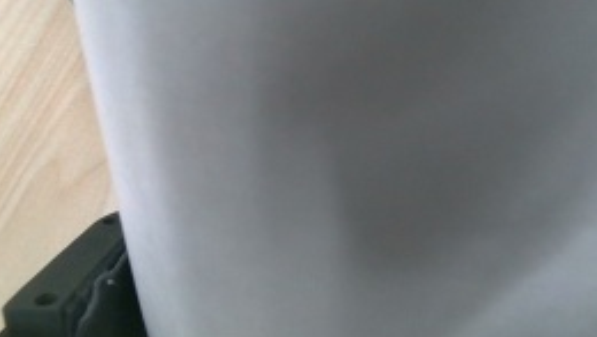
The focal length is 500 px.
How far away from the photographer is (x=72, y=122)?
8.38 inches

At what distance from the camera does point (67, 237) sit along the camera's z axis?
20.2 cm

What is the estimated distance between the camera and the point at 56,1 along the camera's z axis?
225 millimetres

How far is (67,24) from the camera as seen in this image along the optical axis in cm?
22.2

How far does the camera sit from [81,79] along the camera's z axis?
0.712 ft

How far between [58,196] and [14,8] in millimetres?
88

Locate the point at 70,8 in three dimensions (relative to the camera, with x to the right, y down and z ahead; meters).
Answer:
(-0.101, -0.070, 0.224)

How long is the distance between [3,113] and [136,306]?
0.18 meters

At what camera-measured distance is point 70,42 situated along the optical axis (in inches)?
8.69

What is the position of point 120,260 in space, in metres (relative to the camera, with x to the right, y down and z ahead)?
(-0.026, 0.014, 0.073)

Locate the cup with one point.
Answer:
(412, 189)

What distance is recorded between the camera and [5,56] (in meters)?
0.22

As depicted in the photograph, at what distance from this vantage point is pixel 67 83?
0.22m
